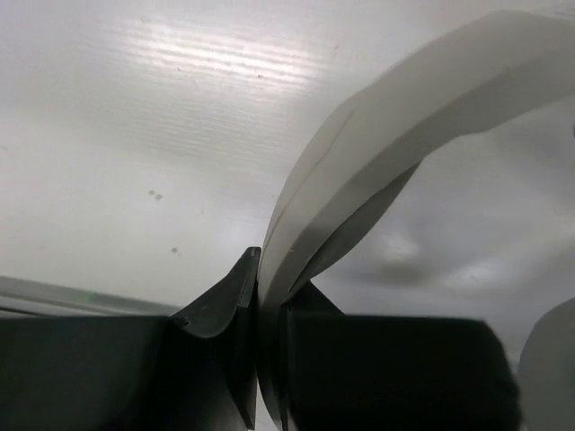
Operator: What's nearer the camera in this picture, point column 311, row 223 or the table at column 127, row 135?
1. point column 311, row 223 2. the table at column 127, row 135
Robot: 1.
